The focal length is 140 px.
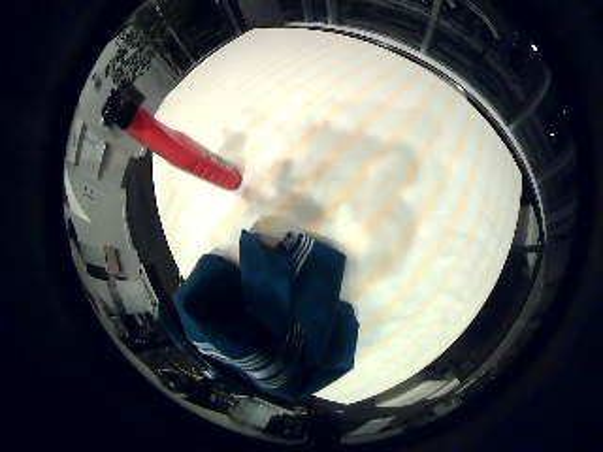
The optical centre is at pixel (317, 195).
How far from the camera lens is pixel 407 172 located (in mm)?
231

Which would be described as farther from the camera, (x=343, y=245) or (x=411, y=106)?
(x=411, y=106)

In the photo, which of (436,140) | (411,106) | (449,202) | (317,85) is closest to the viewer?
(449,202)

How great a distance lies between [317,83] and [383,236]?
376 millimetres

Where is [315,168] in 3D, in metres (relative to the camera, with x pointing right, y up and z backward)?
(-0.008, 0.036, -0.249)

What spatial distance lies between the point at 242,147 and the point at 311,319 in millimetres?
328

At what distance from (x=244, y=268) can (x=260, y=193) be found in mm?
131

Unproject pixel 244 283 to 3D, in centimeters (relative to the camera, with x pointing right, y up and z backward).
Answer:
(-11.3, -14.0, -17.0)

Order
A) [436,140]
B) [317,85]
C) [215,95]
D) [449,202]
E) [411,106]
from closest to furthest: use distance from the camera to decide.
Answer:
[449,202] < [436,140] < [411,106] < [317,85] < [215,95]

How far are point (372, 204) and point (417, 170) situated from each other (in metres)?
0.11

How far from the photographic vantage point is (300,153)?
0.853ft

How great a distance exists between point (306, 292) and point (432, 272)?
0.710 ft

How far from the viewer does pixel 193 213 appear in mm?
250

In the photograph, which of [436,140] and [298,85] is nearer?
[436,140]

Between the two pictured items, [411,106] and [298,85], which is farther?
[298,85]

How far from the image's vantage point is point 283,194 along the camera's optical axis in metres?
0.24

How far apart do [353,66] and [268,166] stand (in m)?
0.37

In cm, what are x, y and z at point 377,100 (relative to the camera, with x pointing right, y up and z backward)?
(13.2, 20.3, -27.9)

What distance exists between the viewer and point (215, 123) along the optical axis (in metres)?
0.31

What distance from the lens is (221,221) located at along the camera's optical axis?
240mm

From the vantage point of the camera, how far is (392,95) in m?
0.28

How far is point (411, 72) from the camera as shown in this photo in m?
0.31

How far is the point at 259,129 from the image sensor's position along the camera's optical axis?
287 millimetres
